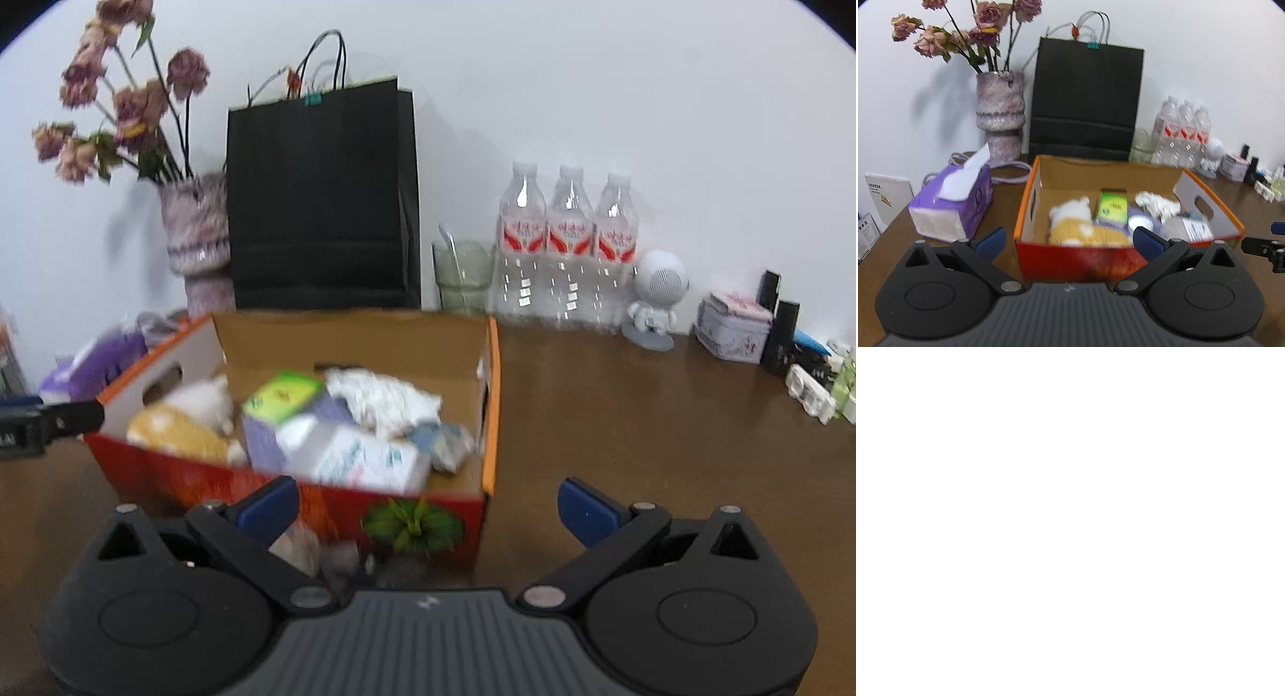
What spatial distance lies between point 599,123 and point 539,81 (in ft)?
0.329

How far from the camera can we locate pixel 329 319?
408mm

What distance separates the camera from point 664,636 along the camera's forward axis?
0.135 ft

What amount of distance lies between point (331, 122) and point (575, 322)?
0.429m

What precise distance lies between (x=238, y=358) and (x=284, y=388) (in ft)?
0.450

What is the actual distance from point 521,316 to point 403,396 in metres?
0.283

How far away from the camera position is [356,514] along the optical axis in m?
0.216

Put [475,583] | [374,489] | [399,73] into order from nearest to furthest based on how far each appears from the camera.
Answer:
[374,489], [475,583], [399,73]

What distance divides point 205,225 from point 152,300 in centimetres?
36.1

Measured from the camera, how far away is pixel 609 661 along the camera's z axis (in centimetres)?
3.9

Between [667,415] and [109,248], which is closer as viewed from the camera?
[667,415]

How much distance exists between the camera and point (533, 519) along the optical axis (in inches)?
10.47

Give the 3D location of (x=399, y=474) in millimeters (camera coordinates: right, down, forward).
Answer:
(-19, 55, 241)

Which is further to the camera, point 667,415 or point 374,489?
point 667,415

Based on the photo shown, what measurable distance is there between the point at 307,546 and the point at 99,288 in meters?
0.972

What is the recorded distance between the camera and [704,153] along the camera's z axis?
15.84 inches

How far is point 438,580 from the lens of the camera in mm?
224

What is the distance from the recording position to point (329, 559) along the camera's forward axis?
22.4 cm

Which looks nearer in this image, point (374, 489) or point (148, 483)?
point (374, 489)

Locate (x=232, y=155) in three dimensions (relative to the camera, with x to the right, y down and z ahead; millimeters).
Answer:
(-266, -310, 425)

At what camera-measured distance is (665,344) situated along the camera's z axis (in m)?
0.500

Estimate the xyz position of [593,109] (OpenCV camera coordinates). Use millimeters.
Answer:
(223, -377, 414)

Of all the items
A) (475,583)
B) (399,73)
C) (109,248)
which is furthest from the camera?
(109,248)
